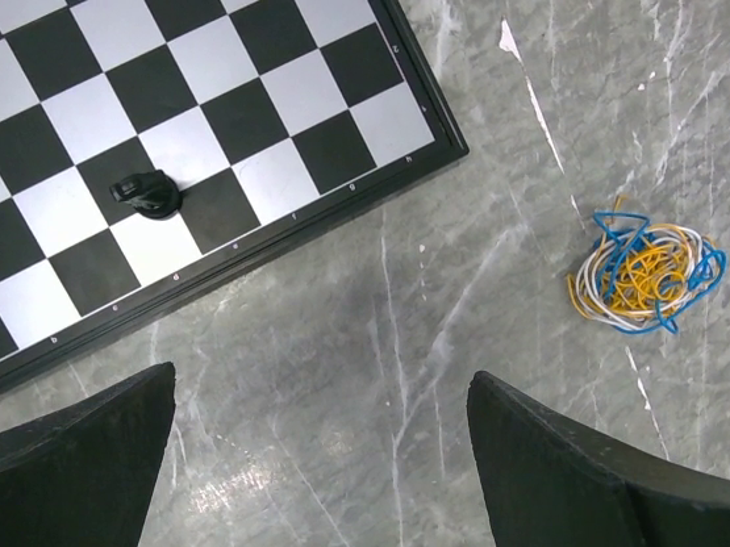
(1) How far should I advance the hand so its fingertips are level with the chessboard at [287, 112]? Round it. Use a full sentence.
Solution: The approach-axis offset between the TCP and the chessboard at [287, 112] is 18 cm.
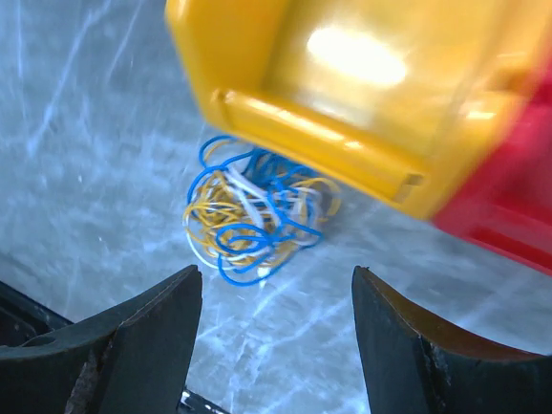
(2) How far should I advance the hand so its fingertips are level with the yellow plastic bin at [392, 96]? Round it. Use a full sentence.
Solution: The approach-axis offset between the TCP and the yellow plastic bin at [392, 96] is 9 cm.
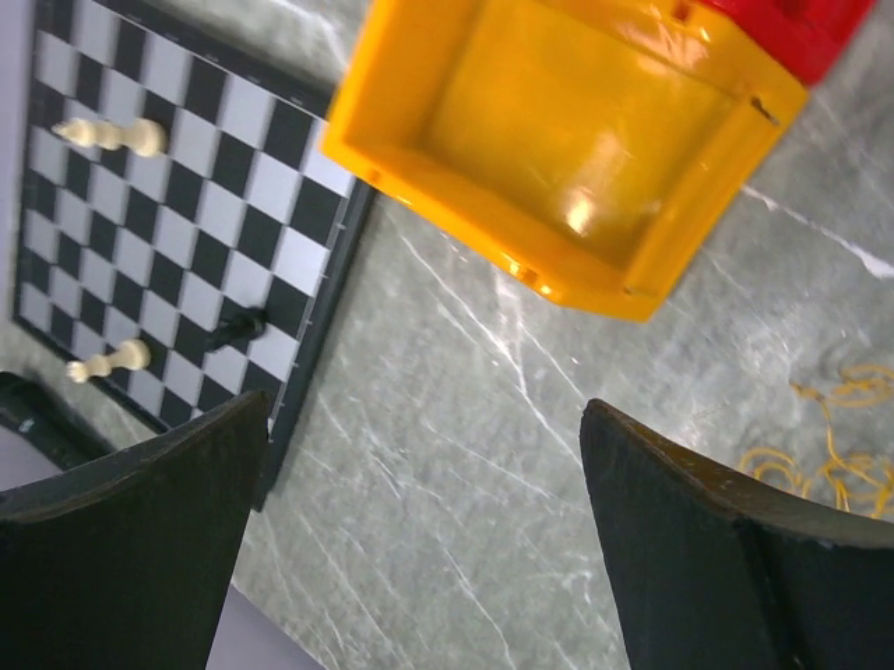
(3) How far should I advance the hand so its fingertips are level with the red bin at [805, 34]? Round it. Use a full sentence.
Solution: The approach-axis offset between the TCP and the red bin at [805, 34] is 14 cm.
